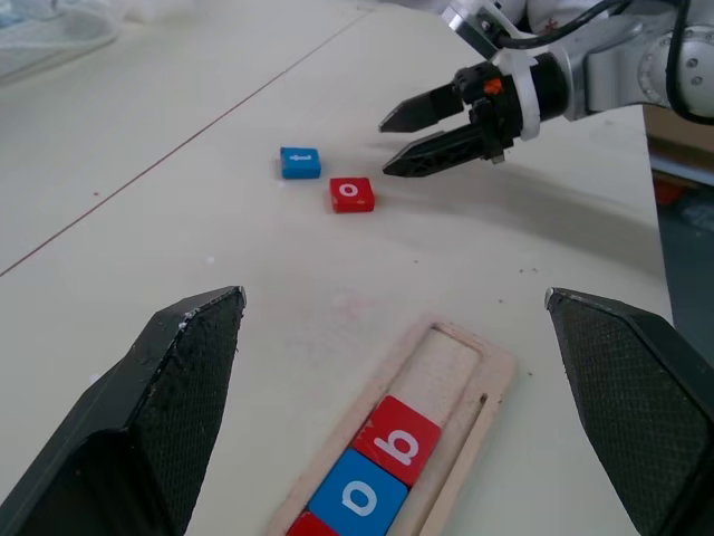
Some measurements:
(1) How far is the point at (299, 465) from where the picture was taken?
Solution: 19.8 cm.
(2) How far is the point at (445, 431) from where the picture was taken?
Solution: 21.2 cm.
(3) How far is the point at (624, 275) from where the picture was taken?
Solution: 30.5 cm.
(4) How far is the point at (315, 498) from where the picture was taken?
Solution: 18.0 cm.
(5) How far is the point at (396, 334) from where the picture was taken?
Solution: 25.3 cm.
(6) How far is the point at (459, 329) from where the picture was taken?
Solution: 25.6 cm.
